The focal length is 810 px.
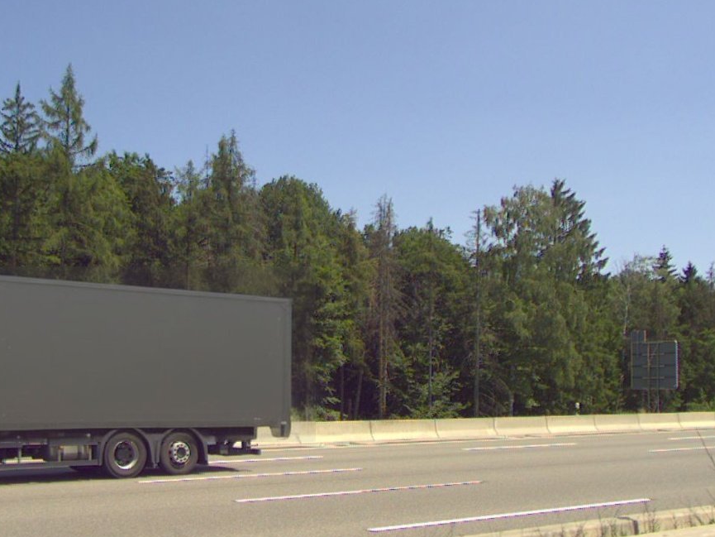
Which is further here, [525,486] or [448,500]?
[525,486]

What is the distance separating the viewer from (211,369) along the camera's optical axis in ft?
59.7

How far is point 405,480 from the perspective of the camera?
15336 millimetres

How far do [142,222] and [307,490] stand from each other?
4734 centimetres

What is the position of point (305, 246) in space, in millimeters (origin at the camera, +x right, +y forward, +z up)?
(-3842, 59492, 1537)

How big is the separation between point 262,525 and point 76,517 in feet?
8.35

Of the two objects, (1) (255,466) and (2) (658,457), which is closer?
(1) (255,466)

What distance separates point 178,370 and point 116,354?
1529 millimetres

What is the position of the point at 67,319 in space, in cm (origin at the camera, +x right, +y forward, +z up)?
(-591, 1596, -94)

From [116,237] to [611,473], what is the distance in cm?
4496

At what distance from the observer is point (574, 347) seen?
239 ft

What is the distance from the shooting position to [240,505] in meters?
11.6

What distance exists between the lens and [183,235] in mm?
59281

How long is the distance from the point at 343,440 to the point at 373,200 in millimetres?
49192

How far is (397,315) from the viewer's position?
78.4 m

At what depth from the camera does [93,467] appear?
17051mm

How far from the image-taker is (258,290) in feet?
192

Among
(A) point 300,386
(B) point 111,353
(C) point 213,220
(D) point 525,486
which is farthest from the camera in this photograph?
(C) point 213,220

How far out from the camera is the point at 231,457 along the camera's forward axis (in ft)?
60.1

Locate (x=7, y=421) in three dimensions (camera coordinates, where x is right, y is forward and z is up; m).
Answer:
(-7.03, 15.35, -2.92)

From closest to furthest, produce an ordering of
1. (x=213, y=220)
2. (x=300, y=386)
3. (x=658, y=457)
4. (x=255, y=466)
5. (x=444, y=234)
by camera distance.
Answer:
(x=255, y=466) < (x=300, y=386) < (x=658, y=457) < (x=213, y=220) < (x=444, y=234)

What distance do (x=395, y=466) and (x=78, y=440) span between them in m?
7.10

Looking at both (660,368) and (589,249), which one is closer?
(660,368)
